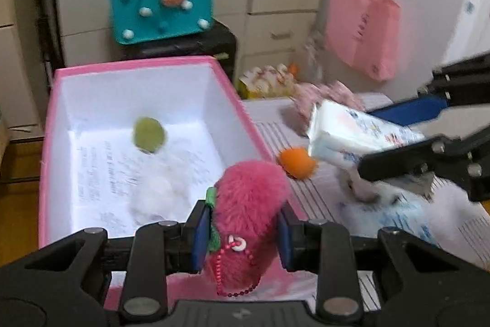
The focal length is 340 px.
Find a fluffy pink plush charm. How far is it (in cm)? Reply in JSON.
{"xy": [246, 200], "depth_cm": 13.9}
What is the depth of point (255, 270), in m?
0.136
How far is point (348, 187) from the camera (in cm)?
43.7
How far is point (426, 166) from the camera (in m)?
0.154
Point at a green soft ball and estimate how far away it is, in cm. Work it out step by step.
Position in the image: (150, 134)
Opposite edges: (149, 117), (149, 153)
Size in the image = 153 - 117 = 36 px
Physical size ≈ 4.6 cm
Distance from the camera = focal length · physical size / size in the image = 340 · 4.6 / 36 = 43.4 cm
